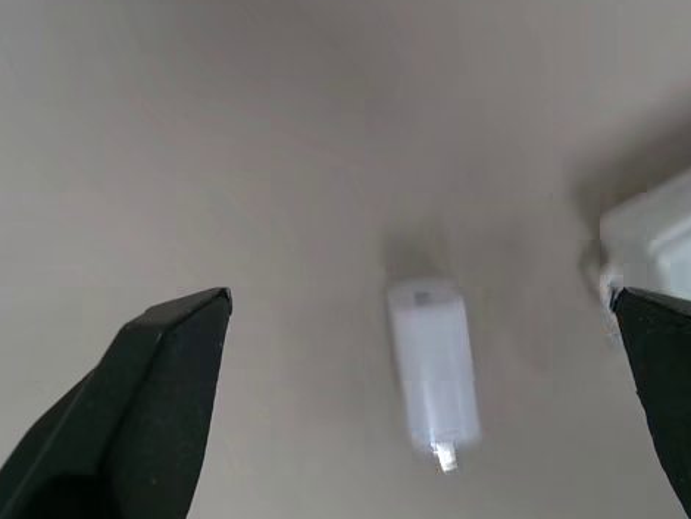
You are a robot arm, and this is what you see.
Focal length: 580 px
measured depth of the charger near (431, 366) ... 7 inches
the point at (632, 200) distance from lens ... 8 inches
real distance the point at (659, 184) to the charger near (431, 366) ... 4 inches
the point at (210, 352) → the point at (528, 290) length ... 6 inches
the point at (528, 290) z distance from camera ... 8 inches
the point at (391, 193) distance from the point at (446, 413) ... 3 inches
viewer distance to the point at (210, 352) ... 4 inches
